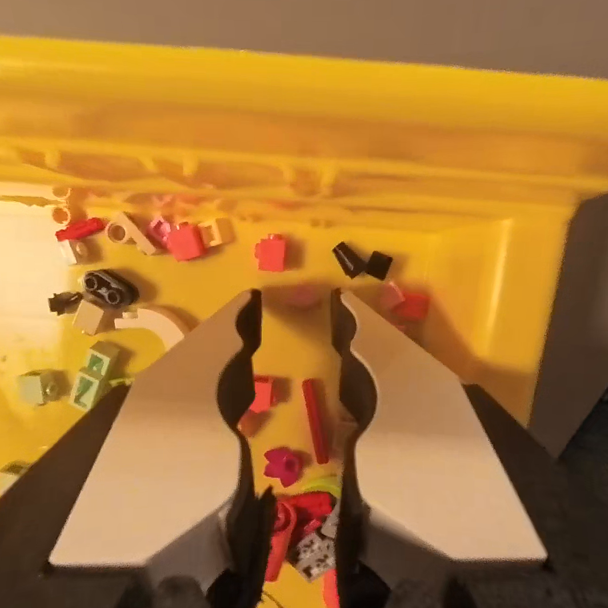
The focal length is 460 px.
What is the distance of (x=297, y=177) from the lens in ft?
0.270

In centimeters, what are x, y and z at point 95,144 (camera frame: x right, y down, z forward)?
(-3.3, -2.5, 7.6)

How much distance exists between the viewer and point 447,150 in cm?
6.5

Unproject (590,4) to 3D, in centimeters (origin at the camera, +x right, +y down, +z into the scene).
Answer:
(8.2, -8.5, 14.1)

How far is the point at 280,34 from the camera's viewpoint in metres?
0.146

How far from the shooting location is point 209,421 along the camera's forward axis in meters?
0.085

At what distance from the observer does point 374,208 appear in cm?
11.3

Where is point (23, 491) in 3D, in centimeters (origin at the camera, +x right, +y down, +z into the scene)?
(-4.4, 3.0, 7.0)

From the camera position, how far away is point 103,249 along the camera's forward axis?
0.511ft

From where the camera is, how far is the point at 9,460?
0.168 metres

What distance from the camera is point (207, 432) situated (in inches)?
3.23

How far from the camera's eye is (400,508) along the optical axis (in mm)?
68
